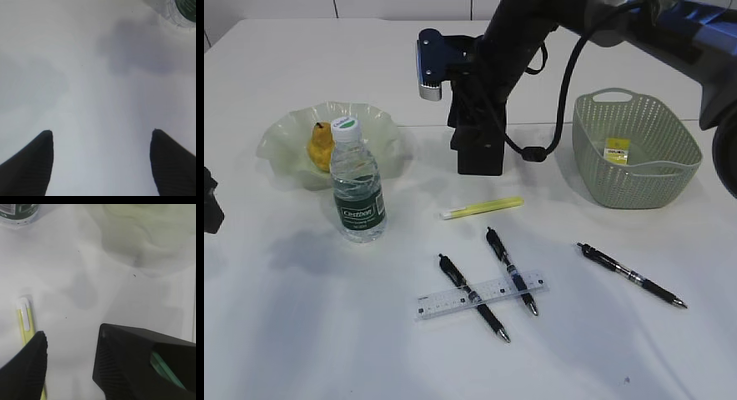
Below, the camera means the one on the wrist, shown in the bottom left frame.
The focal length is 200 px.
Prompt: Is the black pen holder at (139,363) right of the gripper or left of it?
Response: right

